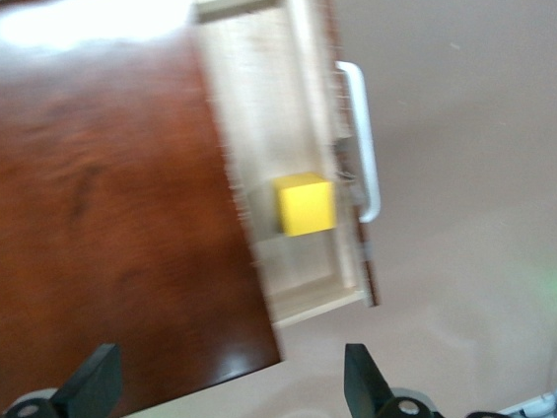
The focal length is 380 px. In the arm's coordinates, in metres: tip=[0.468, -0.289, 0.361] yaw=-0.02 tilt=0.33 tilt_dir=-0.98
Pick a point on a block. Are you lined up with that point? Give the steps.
Block: at (305, 194)
Going straight down, the gripper lands at: (205, 224)
Offset right in the picture ≈ 0.100 m
Offset up in the picture ≈ 0.003 m
Picture right, in the arm's axes = (cos(yaw), sin(yaw)) = (cos(-0.02), sin(-0.02)) = (1.000, -0.020)
Picture up, in the arm's axes = (-sin(yaw), cos(yaw)) = (0.020, 1.000)
Move = offset right × picture right + offset up × picture up = 0.100 × (1.000, -0.020) + 0.003 × (0.020, 1.000) = (0.100, 0.001) m
New position = tip + move = (0.468, -0.289) + (0.100, 0.001) = (0.568, -0.288) m
Length of the move = √(0.100² + 0.001²) = 0.100 m
Lined up (within 0.02 m)? 0.100 ≥ 0.02, so no
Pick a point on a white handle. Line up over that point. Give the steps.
White handle: at (357, 91)
Going straight down, the gripper lands at: (205, 224)
Offset right in the picture ≈ 0.227 m
Offset up in the picture ≈ 0.091 m
Picture right, in the arm's axes = (cos(yaw), sin(yaw)) = (cos(-0.02), sin(-0.02)) = (1.000, -0.020)
Picture up, in the arm's axes = (-sin(yaw), cos(yaw)) = (0.020, 1.000)
Move = offset right × picture right + offset up × picture up = 0.227 × (1.000, -0.020) + 0.091 × (0.020, 1.000) = (0.229, 0.086) m
New position = tip + move = (0.468, -0.289) + (0.229, 0.086) = (0.697, -0.203) m
Length of the move = √(0.229² + 0.086²) = 0.245 m
Lined up to begin with (within 0.02 m)? 0.245 ≥ 0.02, so no
